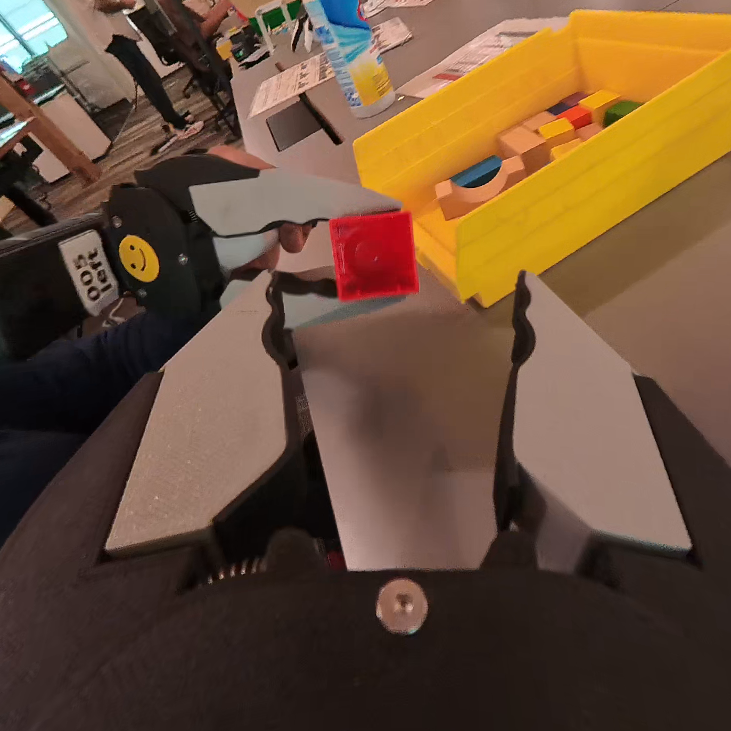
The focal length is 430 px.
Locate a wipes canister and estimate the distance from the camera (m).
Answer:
(348,43), 0.620 m

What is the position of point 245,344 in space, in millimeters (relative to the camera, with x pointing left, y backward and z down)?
(27, -100, -6)

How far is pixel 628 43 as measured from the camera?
356mm

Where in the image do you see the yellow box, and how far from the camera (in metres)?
(602, 198), 0.307 metres

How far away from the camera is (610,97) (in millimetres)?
395

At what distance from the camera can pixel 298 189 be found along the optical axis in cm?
18.4

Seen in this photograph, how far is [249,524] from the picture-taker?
0.234 feet

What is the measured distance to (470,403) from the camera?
308 millimetres

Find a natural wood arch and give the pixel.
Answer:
[479,194]

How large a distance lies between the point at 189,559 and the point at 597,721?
1.99 inches

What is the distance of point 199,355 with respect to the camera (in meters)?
0.098

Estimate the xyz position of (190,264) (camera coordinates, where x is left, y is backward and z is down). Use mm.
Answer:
(89, -222, -54)

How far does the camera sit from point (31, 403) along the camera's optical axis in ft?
1.283

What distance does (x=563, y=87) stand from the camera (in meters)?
0.432

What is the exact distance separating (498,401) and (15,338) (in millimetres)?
262

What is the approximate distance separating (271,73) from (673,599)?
5.074ft
